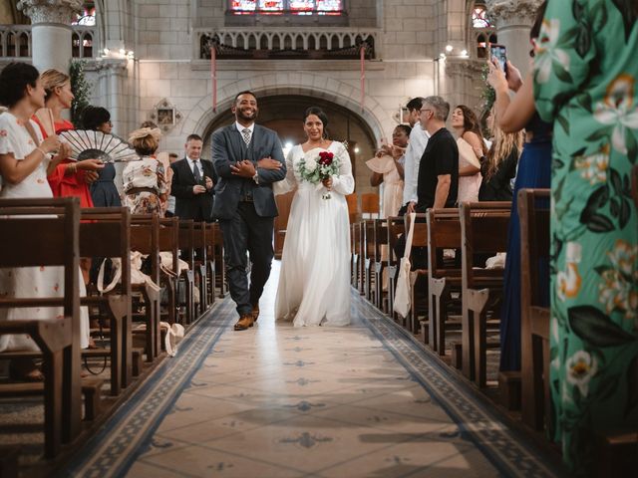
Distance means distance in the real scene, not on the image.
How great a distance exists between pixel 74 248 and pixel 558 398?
6.03ft

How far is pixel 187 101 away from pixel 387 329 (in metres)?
12.8

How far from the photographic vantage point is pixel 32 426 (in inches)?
127

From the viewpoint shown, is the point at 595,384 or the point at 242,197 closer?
the point at 595,384

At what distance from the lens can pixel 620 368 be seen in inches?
88.2

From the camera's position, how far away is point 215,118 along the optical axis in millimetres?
19109

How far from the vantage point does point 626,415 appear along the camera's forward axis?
227cm

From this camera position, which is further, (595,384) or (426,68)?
(426,68)

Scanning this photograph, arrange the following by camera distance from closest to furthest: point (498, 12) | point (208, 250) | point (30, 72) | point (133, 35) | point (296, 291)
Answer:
point (30, 72), point (296, 291), point (208, 250), point (498, 12), point (133, 35)

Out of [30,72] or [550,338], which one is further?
[30,72]

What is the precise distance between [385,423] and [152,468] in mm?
1050

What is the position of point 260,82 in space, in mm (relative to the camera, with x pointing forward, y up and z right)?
(18375, 3730, -1385)

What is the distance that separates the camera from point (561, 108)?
2.39 m

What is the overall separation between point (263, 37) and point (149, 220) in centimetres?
1437

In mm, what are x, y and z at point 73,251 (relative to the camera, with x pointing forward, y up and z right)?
(2969, -48, -943)

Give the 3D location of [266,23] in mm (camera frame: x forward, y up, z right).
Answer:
(19656, 5484, -1330)

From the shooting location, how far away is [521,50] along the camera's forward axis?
12.3 meters

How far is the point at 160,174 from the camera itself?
6.95 meters

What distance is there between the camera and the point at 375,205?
17266 millimetres

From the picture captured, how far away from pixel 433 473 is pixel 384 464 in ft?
0.62

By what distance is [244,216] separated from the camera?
6.73 meters

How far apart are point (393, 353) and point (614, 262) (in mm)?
3039

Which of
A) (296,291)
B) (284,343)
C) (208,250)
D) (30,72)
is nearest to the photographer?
(30,72)
